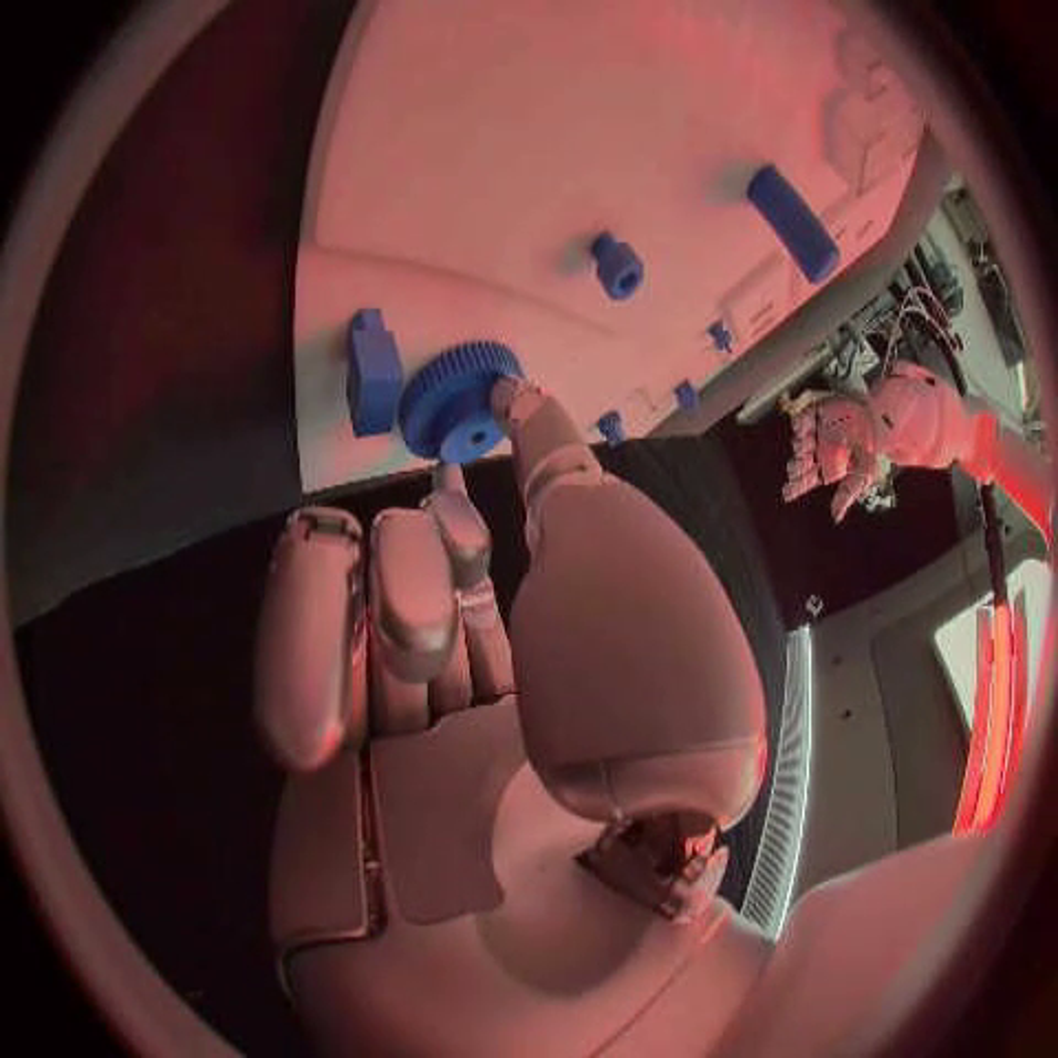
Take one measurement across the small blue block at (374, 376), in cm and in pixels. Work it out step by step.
Real size ≈ 3.2 cm
Edges: (374, 309), (374, 435)
Apparent size = 435 − 309 = 126 px
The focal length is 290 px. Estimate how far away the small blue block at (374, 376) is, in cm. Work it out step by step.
Depth = focal length × real size ÷ apparent size = 290 × 3.2 ÷ 126 = 7.4 cm
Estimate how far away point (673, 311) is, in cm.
14.3
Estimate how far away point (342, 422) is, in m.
0.106
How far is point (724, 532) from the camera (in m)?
1.413
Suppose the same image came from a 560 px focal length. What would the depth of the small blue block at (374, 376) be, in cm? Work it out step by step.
Depth = focal length × real size ÷ apparent size = 560 × 3.2 ÷ 126 = 14.2 cm
